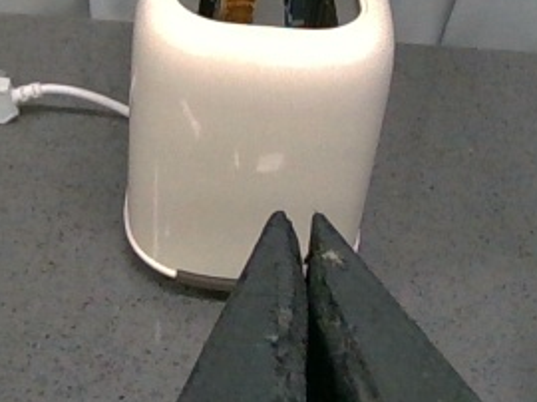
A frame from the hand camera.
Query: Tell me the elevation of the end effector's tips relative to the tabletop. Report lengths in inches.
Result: Approx. 10.8 inches
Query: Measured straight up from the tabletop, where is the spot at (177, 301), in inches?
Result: Approx. 0.0 inches
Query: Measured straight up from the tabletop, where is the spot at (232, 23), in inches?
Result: Approx. 6.3 inches
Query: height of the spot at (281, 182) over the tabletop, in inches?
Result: Approx. 3.6 inches
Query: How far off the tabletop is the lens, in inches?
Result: Approx. 13.7 inches
